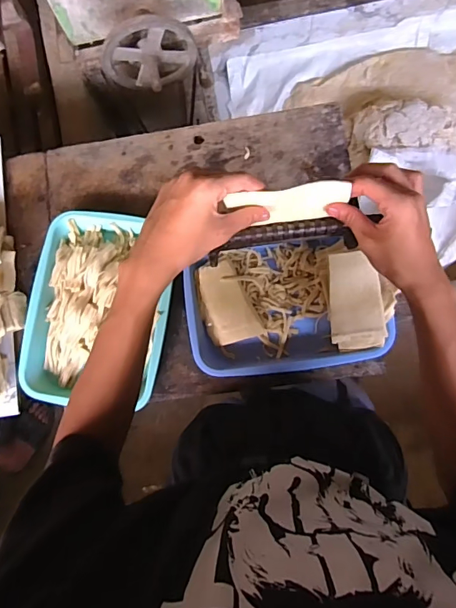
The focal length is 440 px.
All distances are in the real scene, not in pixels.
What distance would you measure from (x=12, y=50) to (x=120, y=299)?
1.20m

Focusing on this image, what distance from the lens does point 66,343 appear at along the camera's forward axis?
71.1cm

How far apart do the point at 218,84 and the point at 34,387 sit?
136.9 centimetres

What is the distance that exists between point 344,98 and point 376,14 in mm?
298

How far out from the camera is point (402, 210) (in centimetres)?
42.2

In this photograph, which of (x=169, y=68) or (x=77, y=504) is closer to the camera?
(x=77, y=504)

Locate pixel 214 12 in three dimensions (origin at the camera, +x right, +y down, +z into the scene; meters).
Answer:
(-0.030, -0.650, 0.986)

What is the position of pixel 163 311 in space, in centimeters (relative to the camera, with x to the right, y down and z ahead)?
(-10.1, 1.1, 69.7)

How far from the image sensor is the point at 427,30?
1642mm

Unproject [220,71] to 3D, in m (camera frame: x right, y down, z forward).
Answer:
(-0.029, -0.859, 1.631)

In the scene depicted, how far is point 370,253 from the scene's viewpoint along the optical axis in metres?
0.46

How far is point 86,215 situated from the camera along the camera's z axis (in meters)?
0.75

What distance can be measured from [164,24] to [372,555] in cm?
95.3

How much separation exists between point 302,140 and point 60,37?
2.091 ft

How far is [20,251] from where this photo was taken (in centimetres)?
76.4

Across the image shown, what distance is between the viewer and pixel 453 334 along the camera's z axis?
1.441 feet

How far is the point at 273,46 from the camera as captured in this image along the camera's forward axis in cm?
160.8

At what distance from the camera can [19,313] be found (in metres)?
0.73

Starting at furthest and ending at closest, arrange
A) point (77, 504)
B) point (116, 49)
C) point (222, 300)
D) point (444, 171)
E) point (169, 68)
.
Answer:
point (444, 171) → point (169, 68) → point (116, 49) → point (222, 300) → point (77, 504)

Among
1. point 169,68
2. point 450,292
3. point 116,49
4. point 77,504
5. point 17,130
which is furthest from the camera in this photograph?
point 17,130

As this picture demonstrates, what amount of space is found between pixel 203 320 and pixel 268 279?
4.90 inches

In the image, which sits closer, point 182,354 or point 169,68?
point 182,354

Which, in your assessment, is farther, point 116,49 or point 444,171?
point 444,171
